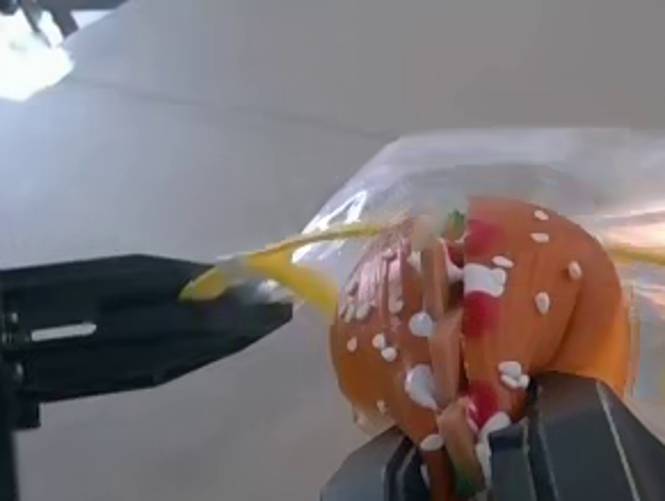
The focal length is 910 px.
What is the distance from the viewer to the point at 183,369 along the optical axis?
230mm

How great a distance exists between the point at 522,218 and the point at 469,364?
0.023 meters

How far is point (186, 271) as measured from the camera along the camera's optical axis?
0.726ft

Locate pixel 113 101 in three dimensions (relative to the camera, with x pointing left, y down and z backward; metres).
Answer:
(0.127, -0.085, -0.551)

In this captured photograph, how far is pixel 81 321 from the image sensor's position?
0.713 ft

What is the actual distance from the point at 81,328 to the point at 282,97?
0.317 meters

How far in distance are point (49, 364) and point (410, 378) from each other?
151 mm

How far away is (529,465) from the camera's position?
0.071 metres

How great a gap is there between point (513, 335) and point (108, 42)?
597mm

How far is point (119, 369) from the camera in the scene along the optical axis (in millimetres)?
223

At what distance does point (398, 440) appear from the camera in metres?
0.083

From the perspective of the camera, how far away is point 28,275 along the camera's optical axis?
0.212 metres

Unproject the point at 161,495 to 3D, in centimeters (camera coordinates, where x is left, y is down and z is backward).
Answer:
(4.9, 7.0, -25.5)

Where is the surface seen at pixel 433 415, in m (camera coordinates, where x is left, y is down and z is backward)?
(-0.009, 0.015, -0.082)

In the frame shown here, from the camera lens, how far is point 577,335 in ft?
0.298

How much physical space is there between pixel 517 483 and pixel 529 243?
0.034 metres

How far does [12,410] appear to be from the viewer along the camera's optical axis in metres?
0.208

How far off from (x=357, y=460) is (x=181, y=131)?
1.433 feet
